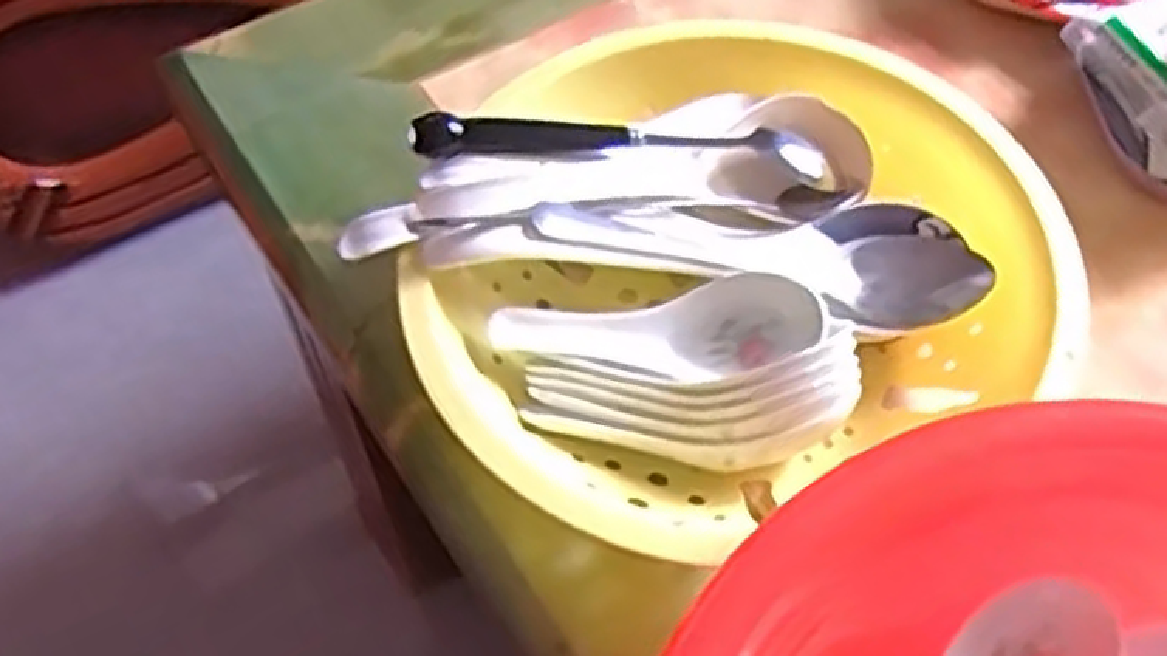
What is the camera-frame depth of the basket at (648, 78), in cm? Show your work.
Opposite edges: (397, 293), (1090, 293)
Real size across the view ~ 28.3 cm
Size in the image = 1090 - 397 = 693 px
Focal length ~ 1170 px
Distance from the camera = focal length * real size / size in the image = 1170 * 28.3 / 693 = 47.8 cm
